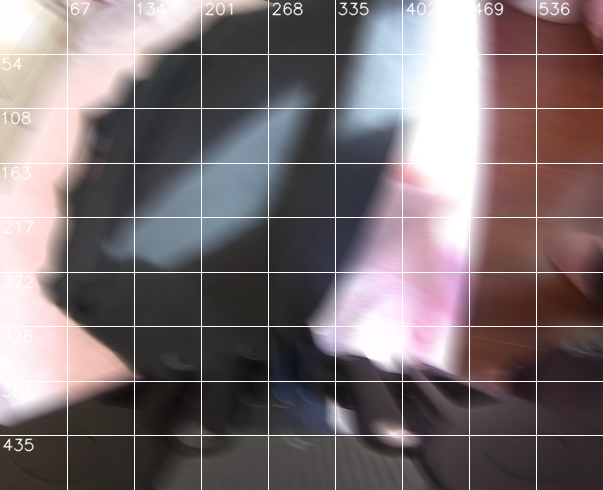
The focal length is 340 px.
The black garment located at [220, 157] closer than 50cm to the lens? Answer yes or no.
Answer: yes
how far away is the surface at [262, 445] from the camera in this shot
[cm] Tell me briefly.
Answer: The surface at [262, 445] is at a depth of 5.7cm.
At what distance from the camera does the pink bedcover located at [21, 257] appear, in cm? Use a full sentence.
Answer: The distance from the camera to the pink bedcover located at [21, 257] is 59.1cm.
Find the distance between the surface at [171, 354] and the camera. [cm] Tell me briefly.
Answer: The surface at [171, 354] sits 27.2cm from the camera.
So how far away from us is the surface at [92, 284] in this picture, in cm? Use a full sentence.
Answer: Seen from the camera, the surface at [92, 284] lies at a depth of 36.7cm.
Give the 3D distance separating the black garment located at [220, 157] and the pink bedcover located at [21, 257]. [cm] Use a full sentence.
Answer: The distance from the black garment located at [220, 157] to the pink bedcover located at [21, 257] is 65.0cm.
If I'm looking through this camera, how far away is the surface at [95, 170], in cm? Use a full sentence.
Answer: In this image, the depth of the surface at [95, 170] is roughly 48.6cm.
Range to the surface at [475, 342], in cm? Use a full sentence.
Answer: From the viewpoint of this photo, the surface at [475, 342] is 67.9cm away.
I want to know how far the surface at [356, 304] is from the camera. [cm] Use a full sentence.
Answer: The camera sees the surface at [356, 304] at a depth of 21.6cm.
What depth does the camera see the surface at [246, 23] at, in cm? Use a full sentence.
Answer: The photo places the surface at [246, 23] at a depth of 36.9cm.
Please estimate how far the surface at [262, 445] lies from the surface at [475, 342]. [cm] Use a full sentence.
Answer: The distance from the surface at [262, 445] to the surface at [475, 342] is 76.4cm.
